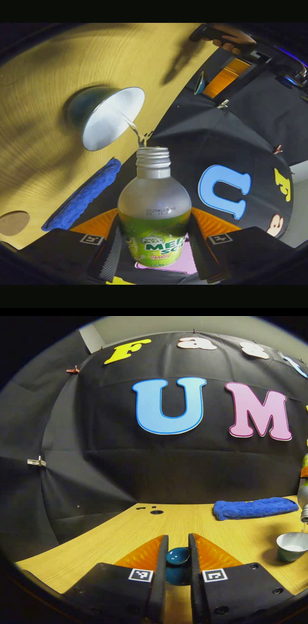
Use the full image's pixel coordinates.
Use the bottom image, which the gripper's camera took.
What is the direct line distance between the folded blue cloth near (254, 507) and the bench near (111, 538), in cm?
Around 49.6 cm.

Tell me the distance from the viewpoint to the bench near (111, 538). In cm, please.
The camera is 29.5 cm from the bench near (111, 538).

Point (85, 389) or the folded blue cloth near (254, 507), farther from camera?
Point (85, 389), it's more distant.

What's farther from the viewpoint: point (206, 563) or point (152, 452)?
I think point (152, 452).

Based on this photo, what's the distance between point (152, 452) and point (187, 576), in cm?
It's about 57.1 cm.

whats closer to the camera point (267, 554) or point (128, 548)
It looks like point (267, 554) is nearer.

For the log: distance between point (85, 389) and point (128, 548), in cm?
I get 91.4 cm.

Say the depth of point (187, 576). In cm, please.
Looks like 6.4 cm.

